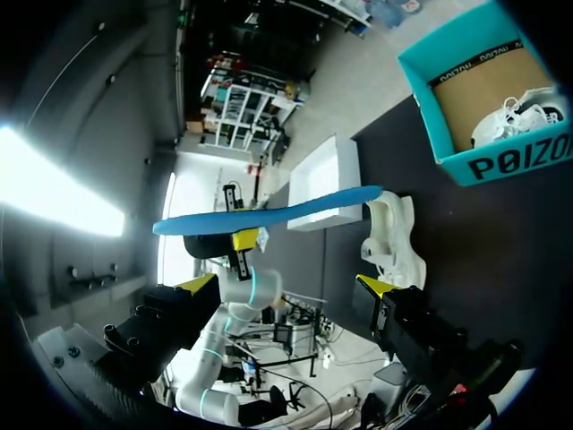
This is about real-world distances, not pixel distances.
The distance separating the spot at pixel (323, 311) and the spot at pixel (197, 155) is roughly 5.22 meters.
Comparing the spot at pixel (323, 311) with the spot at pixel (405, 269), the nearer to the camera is the spot at pixel (405, 269).
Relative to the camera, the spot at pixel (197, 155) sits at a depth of 4.71 meters.
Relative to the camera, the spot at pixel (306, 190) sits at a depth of 0.93 meters.
